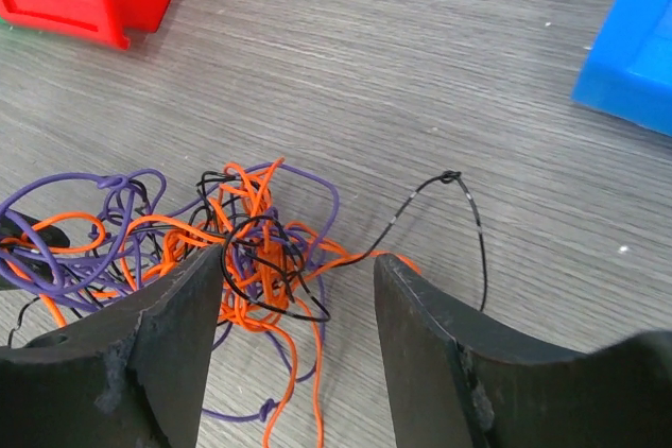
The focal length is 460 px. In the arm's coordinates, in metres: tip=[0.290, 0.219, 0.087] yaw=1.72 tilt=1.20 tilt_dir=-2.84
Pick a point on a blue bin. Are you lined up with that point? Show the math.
Blue bin: pixel (667, 73)
Where the gripper would land if it went straight down: (355, 286)
Offset right in the image ≈ 0.116 m
Offset up in the image ≈ 0.054 m
Image right, in the arm's axes = (cos(yaw), sin(yaw)) = (cos(1.72), sin(1.72)) = (-0.149, 0.989)
Image up, in the arm's axes = (-sin(yaw), cos(yaw)) = (-0.989, -0.149)
Move = offset right * image right + offset up * image up = 0.116 * (-0.149, 0.989) + 0.054 * (-0.989, -0.149) = (-0.071, 0.107) m
Goal = tip + move = (0.290, 0.219) + (-0.071, 0.107) = (0.219, 0.326) m
Length of the move = sqrt((-0.071)^2 + 0.107^2) = 0.128 m
Lined up (within 0.02 m)? 0.128 >= 0.02, so no
